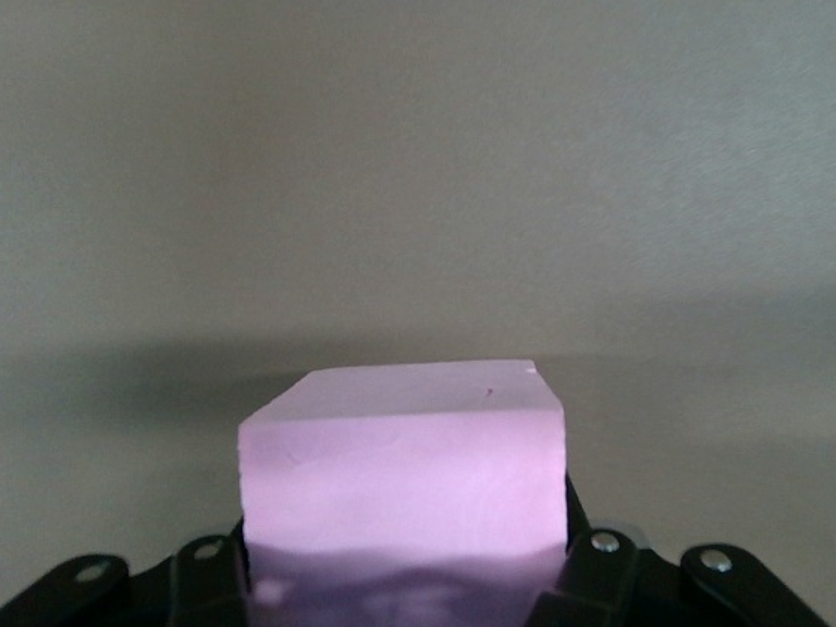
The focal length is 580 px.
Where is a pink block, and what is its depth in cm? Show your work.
Location: (403, 485)
Opposite edges: (243, 498), (565, 492)
Size in the image = sqrt((565 - 243)**2 + (498 - 492)**2) = 322 px
Actual size ~ 6.1 cm
Depth = focal length * actual size / size in the image = 580 * 6.1 / 322 = 11.0 cm
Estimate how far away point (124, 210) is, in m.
0.22
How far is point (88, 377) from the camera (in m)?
0.22
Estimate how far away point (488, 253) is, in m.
0.21
